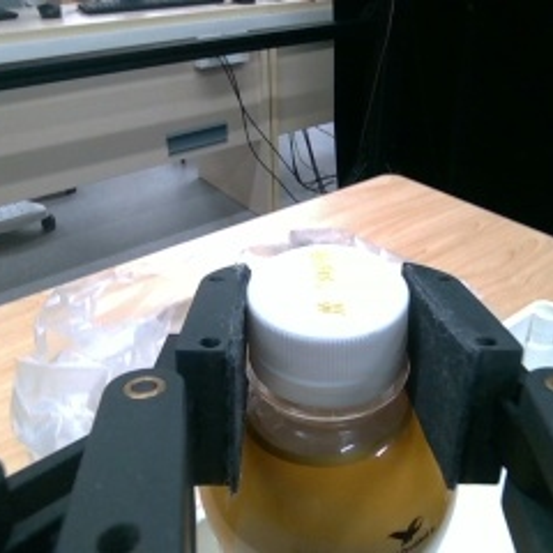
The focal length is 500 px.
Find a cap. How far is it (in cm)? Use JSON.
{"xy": [328, 293], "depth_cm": 9.0}
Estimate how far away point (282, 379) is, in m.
0.085
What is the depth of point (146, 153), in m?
1.516
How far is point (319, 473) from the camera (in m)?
0.084
